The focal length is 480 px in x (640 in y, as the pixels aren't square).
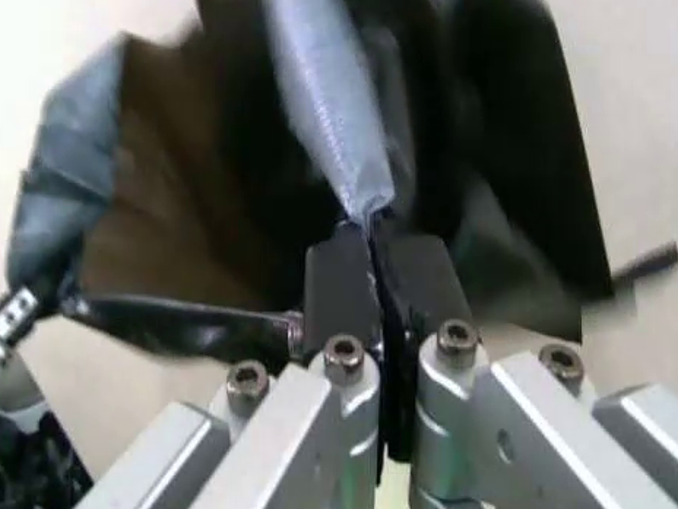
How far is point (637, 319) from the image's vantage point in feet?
1.664

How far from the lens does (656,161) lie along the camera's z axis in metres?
0.442

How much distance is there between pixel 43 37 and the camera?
0.485m

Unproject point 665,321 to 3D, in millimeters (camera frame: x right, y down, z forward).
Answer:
(333, 50, 504)

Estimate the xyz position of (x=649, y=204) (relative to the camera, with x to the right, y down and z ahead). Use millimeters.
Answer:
(291, -36, 459)

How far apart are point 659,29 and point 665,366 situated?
0.271 m

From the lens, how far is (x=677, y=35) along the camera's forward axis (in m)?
0.400

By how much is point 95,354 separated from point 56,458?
0.380 m

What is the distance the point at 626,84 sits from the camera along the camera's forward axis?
1.378 ft

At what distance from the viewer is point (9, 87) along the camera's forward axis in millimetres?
515

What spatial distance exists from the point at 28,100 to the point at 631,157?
0.633m

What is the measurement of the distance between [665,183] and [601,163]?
2.31 inches

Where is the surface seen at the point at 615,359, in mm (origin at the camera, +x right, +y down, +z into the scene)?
(298, 84, 531)

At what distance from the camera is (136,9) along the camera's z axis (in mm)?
459

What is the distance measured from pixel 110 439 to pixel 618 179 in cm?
72.6

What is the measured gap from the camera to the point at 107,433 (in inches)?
28.44

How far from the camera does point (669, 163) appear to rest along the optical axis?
0.441 metres
